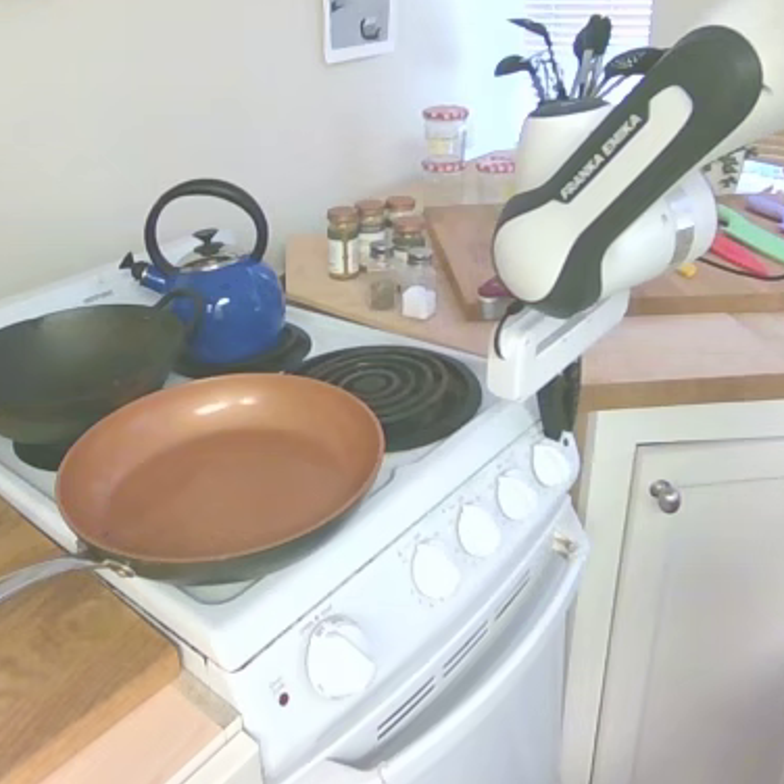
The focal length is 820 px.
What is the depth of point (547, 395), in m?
0.813
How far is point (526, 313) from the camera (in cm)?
73.3
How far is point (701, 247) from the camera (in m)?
0.626
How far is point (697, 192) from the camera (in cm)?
61.3
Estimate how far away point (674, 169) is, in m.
0.494
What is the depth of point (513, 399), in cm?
73.6
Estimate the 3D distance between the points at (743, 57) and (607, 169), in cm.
10.4
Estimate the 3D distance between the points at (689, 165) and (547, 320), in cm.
26.2
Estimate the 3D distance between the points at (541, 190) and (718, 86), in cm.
14.8
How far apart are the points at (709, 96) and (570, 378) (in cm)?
40.0
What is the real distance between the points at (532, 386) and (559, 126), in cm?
23.5
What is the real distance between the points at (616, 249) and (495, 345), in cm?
17.7
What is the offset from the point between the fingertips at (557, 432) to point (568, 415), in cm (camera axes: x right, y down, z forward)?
0.4, -2.0, -1.8
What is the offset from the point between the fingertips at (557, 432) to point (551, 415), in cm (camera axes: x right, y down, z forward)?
-1.3, -2.0, -2.1
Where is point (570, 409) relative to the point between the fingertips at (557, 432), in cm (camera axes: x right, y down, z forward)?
0.6, -2.7, -2.1
